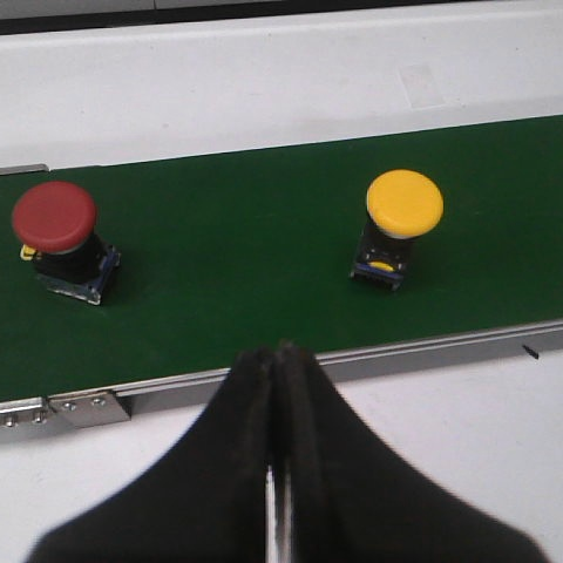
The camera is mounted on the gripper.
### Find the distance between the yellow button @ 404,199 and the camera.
Approx. 28.0 cm

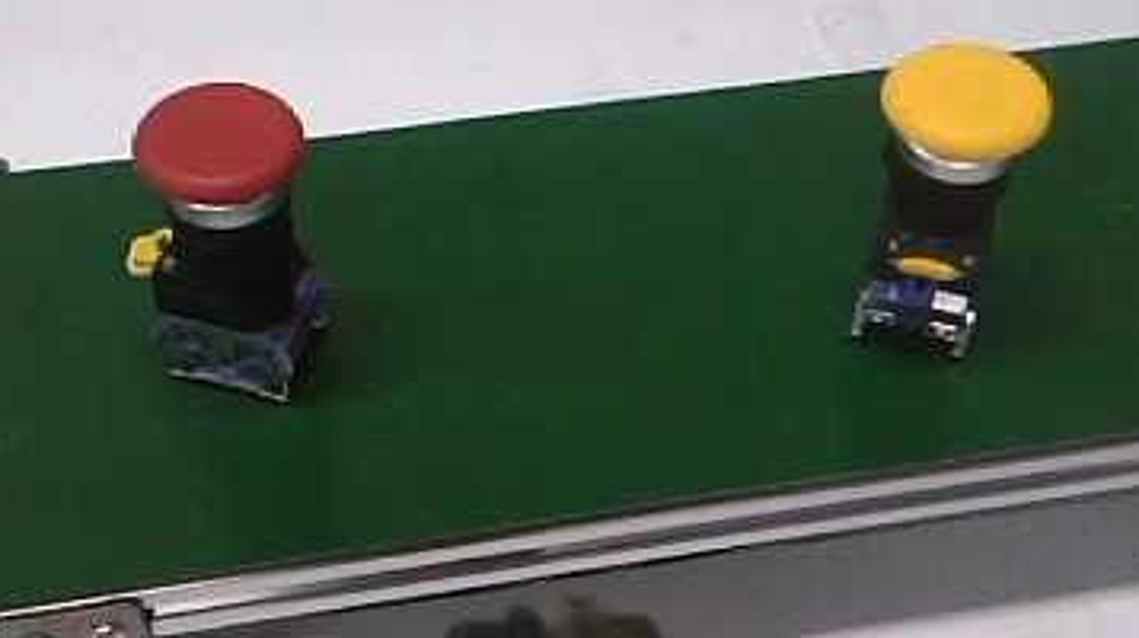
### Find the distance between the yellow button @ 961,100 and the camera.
Approx. 35.8 cm

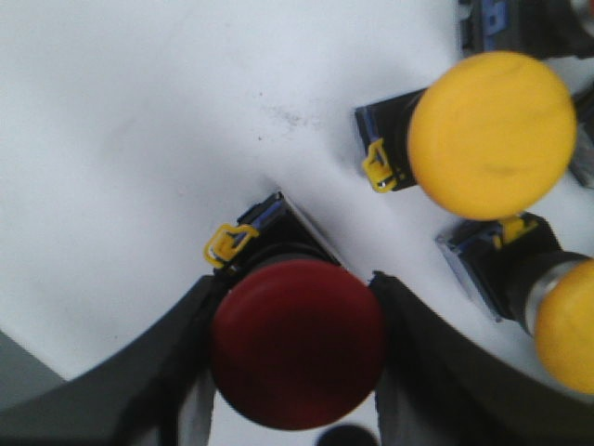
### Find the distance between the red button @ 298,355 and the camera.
Approx. 9.7 cm

